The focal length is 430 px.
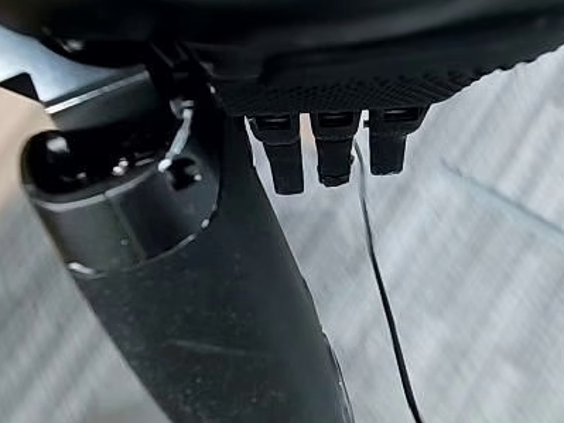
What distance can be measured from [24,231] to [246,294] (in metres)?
0.659

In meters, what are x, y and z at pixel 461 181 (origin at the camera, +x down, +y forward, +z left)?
(-0.041, 0.574, -0.243)

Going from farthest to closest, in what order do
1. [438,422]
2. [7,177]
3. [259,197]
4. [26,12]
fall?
1. [7,177]
2. [438,422]
3. [259,197]
4. [26,12]

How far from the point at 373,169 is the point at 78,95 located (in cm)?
11.5

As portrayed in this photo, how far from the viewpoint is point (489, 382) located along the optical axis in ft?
1.702

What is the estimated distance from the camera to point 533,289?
53.7 cm

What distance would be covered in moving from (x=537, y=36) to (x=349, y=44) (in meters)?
0.022

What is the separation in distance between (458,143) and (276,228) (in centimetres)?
57.9

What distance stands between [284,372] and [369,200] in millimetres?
524

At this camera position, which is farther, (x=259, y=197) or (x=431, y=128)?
(x=431, y=128)

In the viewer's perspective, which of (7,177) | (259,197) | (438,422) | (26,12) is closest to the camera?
(26,12)

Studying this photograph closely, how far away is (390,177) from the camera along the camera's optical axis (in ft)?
1.915

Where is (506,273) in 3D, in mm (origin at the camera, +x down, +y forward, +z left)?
(80, 544, -289)

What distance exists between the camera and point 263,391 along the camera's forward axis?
0.071 meters

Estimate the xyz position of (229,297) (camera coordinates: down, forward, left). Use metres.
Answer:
(0.012, 0.062, 0.008)

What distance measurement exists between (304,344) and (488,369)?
541 mm

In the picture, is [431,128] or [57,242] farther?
[431,128]

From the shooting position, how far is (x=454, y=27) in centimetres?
4.7

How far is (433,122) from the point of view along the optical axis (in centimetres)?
59.5

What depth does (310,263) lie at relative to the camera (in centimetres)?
56.8

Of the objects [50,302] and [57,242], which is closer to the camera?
[57,242]

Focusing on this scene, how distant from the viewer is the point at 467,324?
1.756ft

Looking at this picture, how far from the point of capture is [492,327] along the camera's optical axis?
53.2 centimetres
